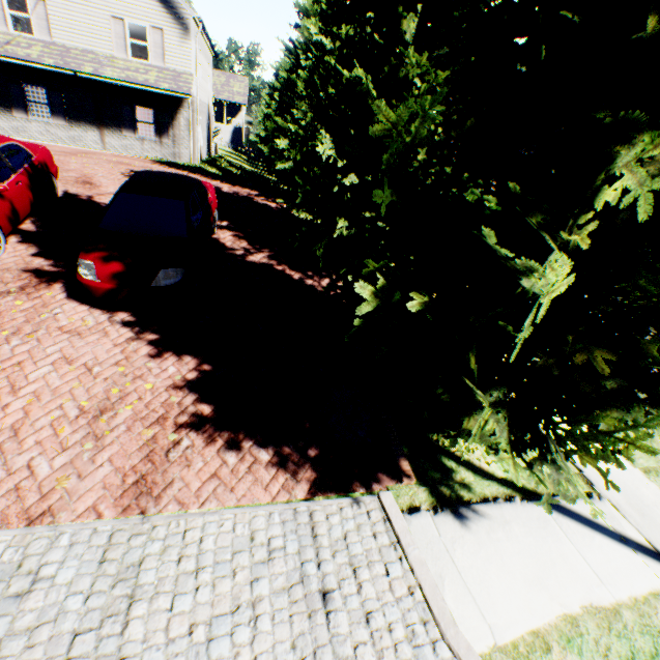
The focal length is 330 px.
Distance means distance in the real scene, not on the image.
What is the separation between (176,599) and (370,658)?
1821mm

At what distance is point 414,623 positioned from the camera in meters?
3.20

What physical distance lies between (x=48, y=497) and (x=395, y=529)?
392 centimetres

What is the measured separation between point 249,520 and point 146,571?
1.05 metres

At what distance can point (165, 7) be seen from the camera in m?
16.3

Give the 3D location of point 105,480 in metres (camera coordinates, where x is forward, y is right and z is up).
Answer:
(3.88, -2.64, -1.76)

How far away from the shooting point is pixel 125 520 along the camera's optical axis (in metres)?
3.59

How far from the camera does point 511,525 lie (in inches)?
166

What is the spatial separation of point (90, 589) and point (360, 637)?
8.21 ft

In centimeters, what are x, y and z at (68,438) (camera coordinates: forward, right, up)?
(417, -329, -137)

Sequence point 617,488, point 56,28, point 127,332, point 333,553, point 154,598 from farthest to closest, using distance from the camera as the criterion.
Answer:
1. point 56,28
2. point 127,332
3. point 333,553
4. point 154,598
5. point 617,488

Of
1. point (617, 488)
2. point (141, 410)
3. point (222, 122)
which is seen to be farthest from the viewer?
point (222, 122)

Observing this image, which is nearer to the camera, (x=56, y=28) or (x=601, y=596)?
(x=601, y=596)

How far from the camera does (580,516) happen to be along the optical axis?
4.52m

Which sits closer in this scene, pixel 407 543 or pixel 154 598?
pixel 154 598

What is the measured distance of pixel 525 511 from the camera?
4441 millimetres

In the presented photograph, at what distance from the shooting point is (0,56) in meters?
15.2

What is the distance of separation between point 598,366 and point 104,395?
5876mm

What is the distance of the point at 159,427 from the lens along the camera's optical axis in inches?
178

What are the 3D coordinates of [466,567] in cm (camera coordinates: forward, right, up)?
(369, 152, -264)

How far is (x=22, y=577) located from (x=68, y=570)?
1.18 ft

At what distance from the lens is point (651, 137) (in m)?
2.32

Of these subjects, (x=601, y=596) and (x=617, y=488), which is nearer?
(x=617, y=488)
